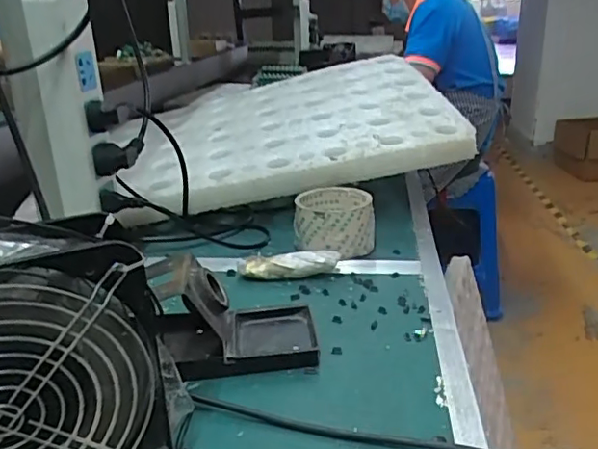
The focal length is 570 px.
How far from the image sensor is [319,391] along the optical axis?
400 mm

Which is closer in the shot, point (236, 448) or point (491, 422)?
point (236, 448)

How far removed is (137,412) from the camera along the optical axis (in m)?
0.31

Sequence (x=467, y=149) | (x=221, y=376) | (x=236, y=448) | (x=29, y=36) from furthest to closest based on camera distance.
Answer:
(x=467, y=149)
(x=29, y=36)
(x=221, y=376)
(x=236, y=448)

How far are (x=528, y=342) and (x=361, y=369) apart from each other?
1.58 m

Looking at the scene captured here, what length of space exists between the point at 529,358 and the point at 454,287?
2.834 ft

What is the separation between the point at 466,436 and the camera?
346 mm

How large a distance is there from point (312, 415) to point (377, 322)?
0.13 m

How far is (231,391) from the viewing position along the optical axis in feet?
1.33

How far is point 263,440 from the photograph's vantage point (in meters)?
0.36

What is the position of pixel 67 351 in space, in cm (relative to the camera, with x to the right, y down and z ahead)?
(-11.2, 6.2, 28.5)

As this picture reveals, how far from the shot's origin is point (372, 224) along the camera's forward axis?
61.3cm

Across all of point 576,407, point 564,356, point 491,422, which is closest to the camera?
point 491,422

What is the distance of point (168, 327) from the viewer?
0.47 metres

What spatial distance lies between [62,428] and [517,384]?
1.53 m

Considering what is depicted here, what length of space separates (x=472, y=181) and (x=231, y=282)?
141.6 centimetres

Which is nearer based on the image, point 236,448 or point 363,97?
point 236,448

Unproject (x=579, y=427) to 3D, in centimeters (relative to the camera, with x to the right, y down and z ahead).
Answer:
(74.4, 53.9, 146.7)

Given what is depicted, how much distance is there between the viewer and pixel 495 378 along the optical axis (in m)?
1.14

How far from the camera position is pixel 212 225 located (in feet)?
2.31

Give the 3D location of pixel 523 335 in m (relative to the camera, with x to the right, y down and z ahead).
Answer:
(0.748, 0.371, 1.852)

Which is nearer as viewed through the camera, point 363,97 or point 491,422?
point 363,97

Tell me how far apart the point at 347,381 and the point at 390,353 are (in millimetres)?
51
